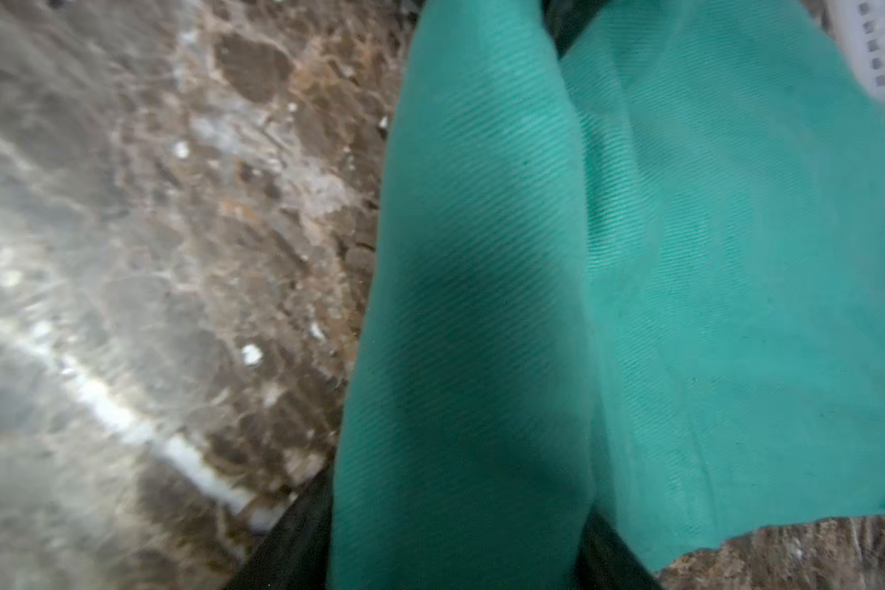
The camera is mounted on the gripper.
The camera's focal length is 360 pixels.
lateral move to align with the teal cloth at column 661, row 324:
Right 7.5 cm
gripper advance to level with the teal cloth at column 661, row 324:
3.9 cm
Cam-frame end effector up/down to face the teal cloth at column 661, row 324:
Up
